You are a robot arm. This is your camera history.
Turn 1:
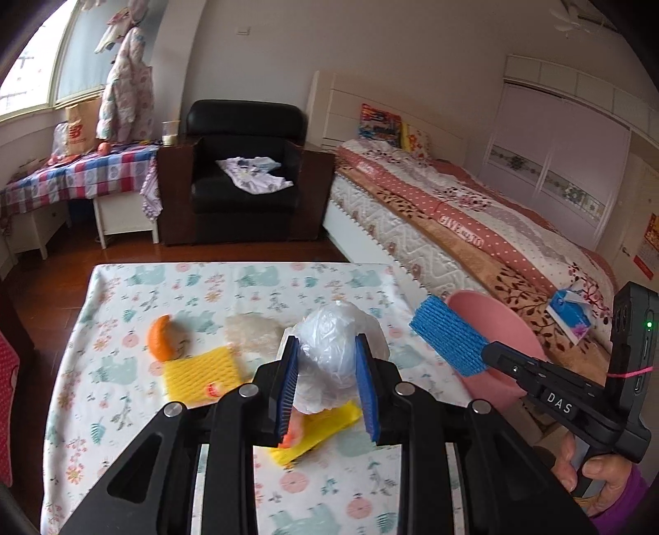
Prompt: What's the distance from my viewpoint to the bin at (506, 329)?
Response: Close to 15.9in.

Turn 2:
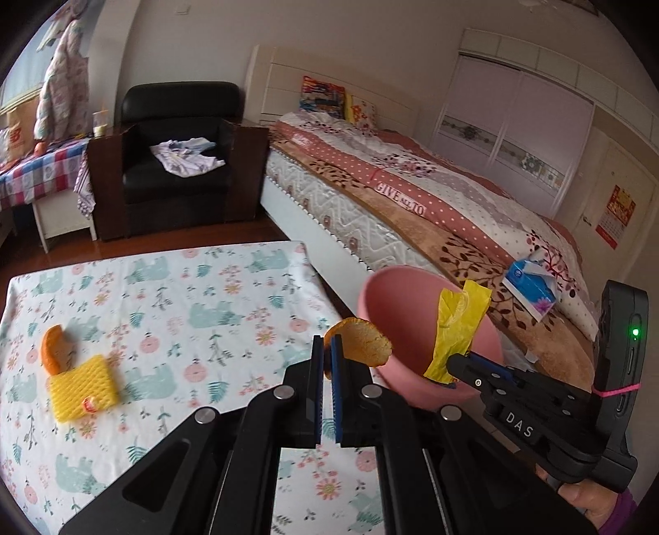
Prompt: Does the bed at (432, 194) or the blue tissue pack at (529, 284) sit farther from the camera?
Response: The bed is the farther one.

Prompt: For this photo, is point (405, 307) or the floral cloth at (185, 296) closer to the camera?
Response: Pretty sure it's the floral cloth at (185, 296).

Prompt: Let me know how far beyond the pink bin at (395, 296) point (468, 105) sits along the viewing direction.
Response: Approximately 66.8in.

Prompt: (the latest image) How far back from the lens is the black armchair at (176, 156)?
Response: Around 37.2in.

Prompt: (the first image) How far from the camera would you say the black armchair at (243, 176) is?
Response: I'd estimate 45.0in.

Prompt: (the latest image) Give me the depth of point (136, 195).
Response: Estimated at 34.0in.

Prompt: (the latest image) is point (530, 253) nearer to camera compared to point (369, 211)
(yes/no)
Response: yes

